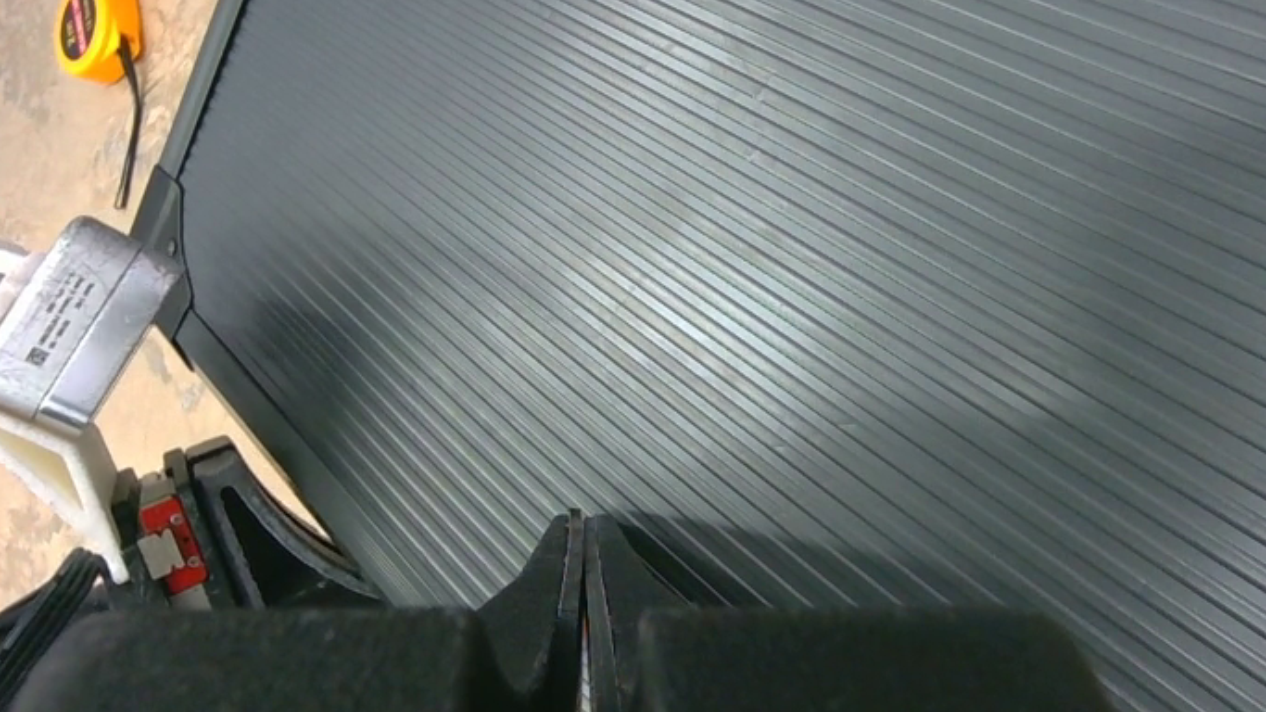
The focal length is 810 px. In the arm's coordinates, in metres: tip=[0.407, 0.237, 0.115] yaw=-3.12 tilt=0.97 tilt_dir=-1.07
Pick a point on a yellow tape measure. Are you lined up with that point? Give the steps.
Yellow tape measure: at (101, 10)
Spot straight below the gripper: (608, 517)
Offset right in the picture: about -0.365 m
Offset up in the picture: about 0.230 m
Picture right, in the arm's axes = (cos(yaw), sin(yaw)) = (cos(-3.12), sin(-3.12)) = (-1.000, -0.022)
Picture up, in the arm's axes = (-sin(yaw), cos(yaw)) = (0.022, -1.000)
Move = offset right * picture right + offset up * picture up = -0.365 * (-1.000, -0.022) + 0.230 * (0.022, -1.000) = (0.370, -0.222) m
Target = tip + move = (0.407, 0.237) + (0.370, -0.222) = (0.777, 0.015) m
Length of the move = sqrt(0.370^2 + (-0.222)^2) = 0.431 m
Lined up (within 0.02 m)? 0.431 >= 0.02, so no
